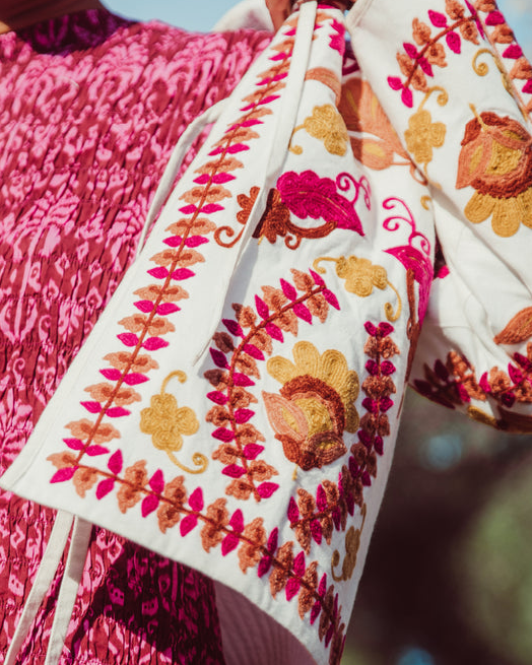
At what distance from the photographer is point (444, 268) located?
3.58ft

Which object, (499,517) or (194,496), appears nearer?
(194,496)

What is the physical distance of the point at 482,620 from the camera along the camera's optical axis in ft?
30.0

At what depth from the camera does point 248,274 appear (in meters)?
0.96

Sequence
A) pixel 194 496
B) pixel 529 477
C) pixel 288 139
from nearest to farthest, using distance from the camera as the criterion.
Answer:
1. pixel 194 496
2. pixel 288 139
3. pixel 529 477

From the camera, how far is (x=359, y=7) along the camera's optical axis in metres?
1.10

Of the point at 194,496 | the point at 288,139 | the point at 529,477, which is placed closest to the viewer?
the point at 194,496

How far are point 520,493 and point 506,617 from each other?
1051mm

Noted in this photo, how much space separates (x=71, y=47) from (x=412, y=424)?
28.0 ft

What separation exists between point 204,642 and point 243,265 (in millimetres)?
355

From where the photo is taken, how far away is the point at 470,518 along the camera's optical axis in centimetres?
939

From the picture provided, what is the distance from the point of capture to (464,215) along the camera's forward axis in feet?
3.42

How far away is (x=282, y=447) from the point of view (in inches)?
35.7

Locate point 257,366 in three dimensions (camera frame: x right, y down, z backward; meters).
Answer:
(-0.01, 0.03, -0.93)

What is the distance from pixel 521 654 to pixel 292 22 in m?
8.73

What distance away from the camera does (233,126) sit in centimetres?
106

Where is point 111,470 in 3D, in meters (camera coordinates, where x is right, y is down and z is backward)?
(-0.12, 0.11, -0.82)

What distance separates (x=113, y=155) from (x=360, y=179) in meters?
0.27

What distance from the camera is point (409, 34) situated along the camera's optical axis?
3.52 feet

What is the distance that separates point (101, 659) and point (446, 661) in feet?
30.1

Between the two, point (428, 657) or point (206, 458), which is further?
point (428, 657)

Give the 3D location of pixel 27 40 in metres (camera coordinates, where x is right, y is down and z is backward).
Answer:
(-0.29, -0.35, -1.30)
